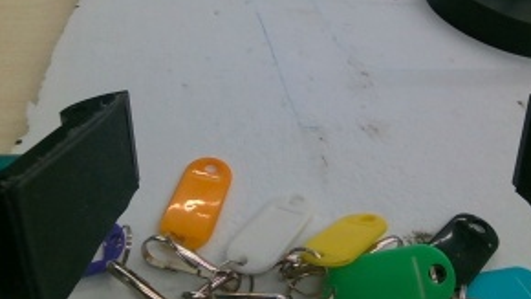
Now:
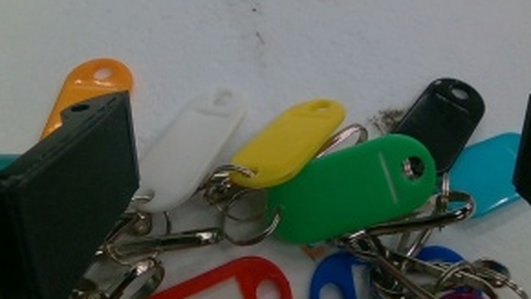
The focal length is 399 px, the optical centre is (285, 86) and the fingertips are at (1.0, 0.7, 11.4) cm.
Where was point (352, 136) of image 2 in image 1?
[392, 244]
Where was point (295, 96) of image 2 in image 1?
[349, 209]
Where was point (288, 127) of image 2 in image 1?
[344, 229]
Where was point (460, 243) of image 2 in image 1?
out of view
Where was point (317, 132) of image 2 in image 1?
[366, 236]
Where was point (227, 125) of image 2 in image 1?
[299, 221]
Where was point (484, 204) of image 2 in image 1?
out of view
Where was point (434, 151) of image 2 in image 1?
[455, 265]
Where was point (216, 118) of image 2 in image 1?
[292, 214]
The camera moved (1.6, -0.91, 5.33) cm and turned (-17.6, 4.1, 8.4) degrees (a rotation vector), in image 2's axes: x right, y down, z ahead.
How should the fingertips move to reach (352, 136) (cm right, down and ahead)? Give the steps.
Match in image 1: (392, 244)
Lens distortion: small
Without the rotation = (392, 244) rotated by (17.6, -4.1, -8.4) degrees = (368, 99)
Disparity in y = 99 - 136 = -37 px
Pixels from centre = 99 - 86 = 13 px
Depth = (focal length · move down - pixels from centre · move ahead) / disparity = (399 · (-0.91) - 13 · 5.33) / (-37) = (-363.09 - 69.29) / (-37) = -432.38 / (-37) = 11.7 cm
Right of the camera = (x - centre x) · depth / focal length = (352 - 285) · 11.7 / 399 = 2.0 cm
Down from the camera = (y - centre y) · depth / focal length = (136 - 86) · 11.7 / 399 = 1.5 cm
From the fingertips = (right, down, depth) - fingertips = (2.0, 1.5, 11.7) - (1.0, 0.7, 11.4) = (1.0, 0.8, 0.3) cm
Between the fingers? yes
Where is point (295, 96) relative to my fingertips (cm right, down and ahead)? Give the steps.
Match in image 1: (349, 209)
Lens distortion: small
Without the rotation = (349, 209) rotated by (17.6, -4.1, -8.4) degrees = (325, 75)
Disparity in x = 325 - 295 = 30 px
Pixels from centre = 325 - 285 = 40 px
Depth = (focal length · move right - pixels from centre · move ahead) / disparity = (399 · 1.6 - 40 · 5.33) / 30 = (638.4 - 213.2) / 30 = 425.2 / 30 = 14.2 cm
Right of the camera = (x - centre x) · depth / focal length = (295 - 285) · 14.2 / 399 = 0.4 cm
Down from the camera = (y - centre y) · depth / focal length = (96 - 86) · 14.2 / 399 = 0.4 cm
From the fingertips = (right, down, depth) - fingertips = (0.4, 0.4, 14.2) - (1.0, 0.7, 11.4) = (-0.6, -0.3, 2.8) cm
Between the fingers? no
